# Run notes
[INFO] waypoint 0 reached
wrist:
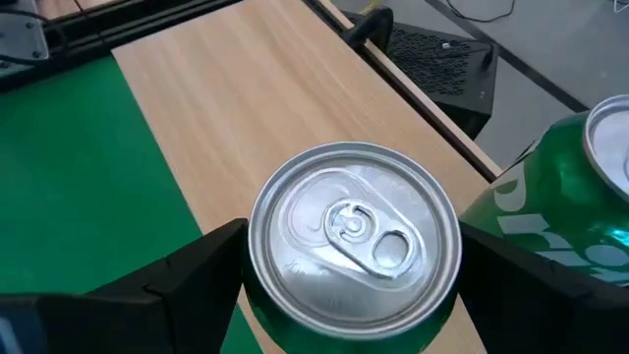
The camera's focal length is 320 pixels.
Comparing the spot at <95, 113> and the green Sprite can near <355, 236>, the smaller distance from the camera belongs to the green Sprite can near <355, 236>.
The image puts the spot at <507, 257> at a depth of 3.0 inches.
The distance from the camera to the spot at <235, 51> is 12.4 inches.
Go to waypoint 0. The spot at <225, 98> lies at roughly 11.2 inches from the camera.
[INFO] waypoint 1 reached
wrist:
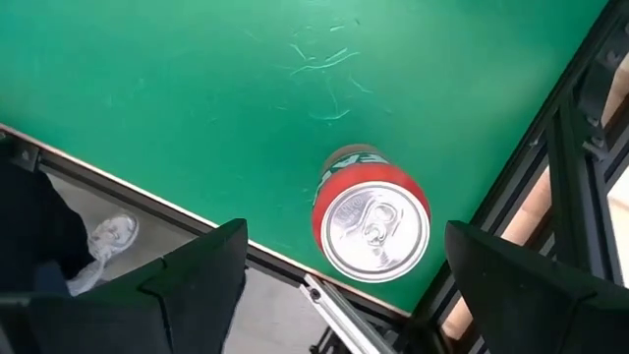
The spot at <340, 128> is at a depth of 10.2 inches.
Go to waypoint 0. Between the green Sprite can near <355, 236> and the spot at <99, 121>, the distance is 13.6 inches.
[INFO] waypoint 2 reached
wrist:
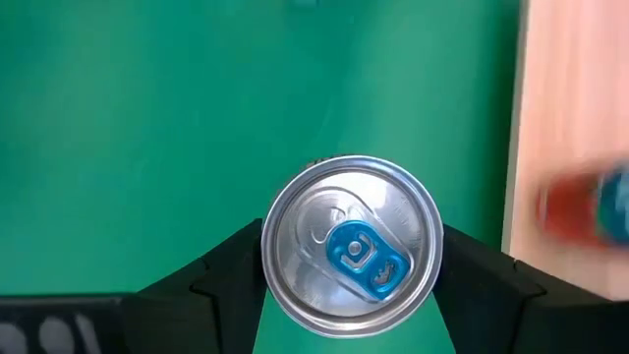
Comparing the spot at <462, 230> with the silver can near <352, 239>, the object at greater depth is the spot at <462, 230>.
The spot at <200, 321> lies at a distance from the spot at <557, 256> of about 10.9 inches.
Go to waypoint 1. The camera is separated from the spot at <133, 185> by 10.9 inches.
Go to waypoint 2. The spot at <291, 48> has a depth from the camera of 12.0 inches.
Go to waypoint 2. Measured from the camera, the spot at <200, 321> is 2.2 inches away.
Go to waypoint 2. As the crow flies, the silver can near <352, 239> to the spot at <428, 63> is 10.8 inches.
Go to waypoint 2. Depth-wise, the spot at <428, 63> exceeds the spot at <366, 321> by 8.9 inches.
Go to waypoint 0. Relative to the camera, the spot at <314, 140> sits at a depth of 10.2 inches.
